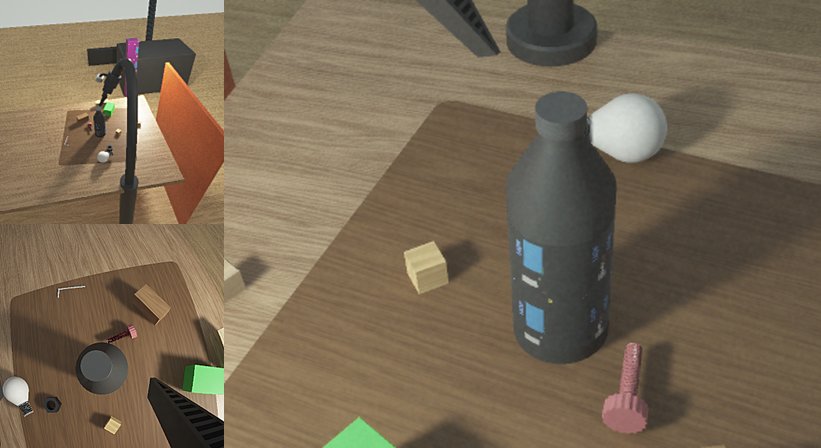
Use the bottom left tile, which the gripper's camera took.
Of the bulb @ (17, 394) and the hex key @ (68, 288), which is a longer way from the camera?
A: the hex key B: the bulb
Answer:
A
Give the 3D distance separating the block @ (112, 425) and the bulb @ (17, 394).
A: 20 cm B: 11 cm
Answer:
A
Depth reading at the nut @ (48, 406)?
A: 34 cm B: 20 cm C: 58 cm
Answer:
A
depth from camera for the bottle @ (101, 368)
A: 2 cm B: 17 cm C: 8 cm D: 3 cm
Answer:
B
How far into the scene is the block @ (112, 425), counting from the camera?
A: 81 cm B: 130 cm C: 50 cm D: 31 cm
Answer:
D
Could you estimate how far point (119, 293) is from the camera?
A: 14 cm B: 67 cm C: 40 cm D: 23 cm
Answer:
C
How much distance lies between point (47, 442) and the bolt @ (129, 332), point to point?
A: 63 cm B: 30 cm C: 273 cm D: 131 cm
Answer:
B
